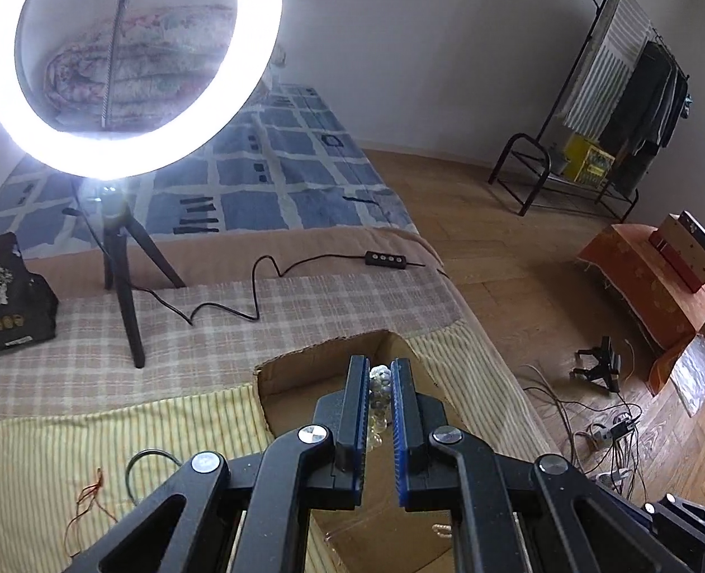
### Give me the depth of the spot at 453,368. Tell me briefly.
The spot at 453,368 sits about 0.44 m away.

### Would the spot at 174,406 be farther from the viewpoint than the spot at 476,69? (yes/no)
No.

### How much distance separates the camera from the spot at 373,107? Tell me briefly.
Somewhere near 1.53 m.

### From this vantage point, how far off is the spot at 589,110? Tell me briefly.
Around 1.38 m.

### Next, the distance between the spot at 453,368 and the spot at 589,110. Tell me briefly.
Approximately 1.84 m.

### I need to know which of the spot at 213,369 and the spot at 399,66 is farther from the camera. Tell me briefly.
The spot at 399,66, it's more distant.

